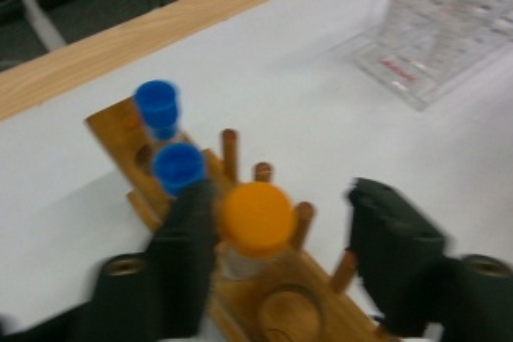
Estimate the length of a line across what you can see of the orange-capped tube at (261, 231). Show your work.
Real span: about 2.0 cm
Edges: (222, 231), (292, 231)
Span in the image = 292 - 222 = 70 px
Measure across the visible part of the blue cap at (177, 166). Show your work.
Real span: about 1.6 cm
Edges: (159, 179), (199, 152)
Span in the image = sqrt((199 - 159)^2 + (179 - 152)^2) = 48 px
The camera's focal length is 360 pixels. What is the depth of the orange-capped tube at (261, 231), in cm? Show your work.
Distance = focal length * real span / span in the image = 360 * 2.0 / 70 = 10.3 cm
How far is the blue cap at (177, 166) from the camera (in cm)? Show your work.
Distance = focal length * real span / span in the image = 360 * 1.6 / 48 = 12.0 cm
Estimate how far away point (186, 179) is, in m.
0.107
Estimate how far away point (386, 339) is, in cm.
12.0
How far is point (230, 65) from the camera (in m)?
0.330
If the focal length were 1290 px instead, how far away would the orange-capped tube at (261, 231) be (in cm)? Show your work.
Distance = focal length * real span / span in the image = 1290 * 2.0 / 70 = 36.9 cm
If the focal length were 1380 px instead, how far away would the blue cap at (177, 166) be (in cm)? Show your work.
Distance = focal length * real span / span in the image = 1380 * 1.6 / 48 = 46.0 cm
